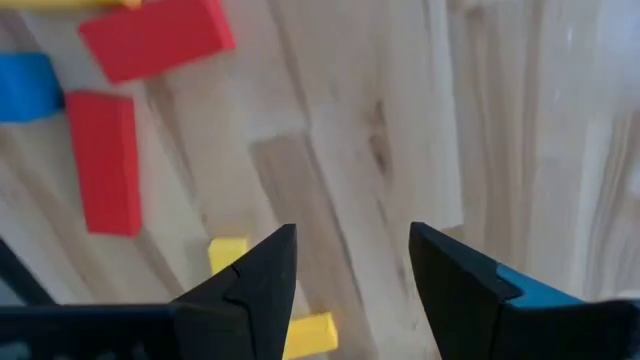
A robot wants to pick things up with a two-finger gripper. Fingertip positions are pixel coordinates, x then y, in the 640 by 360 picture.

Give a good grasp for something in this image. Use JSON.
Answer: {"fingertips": [[68, 162], [155, 171]]}

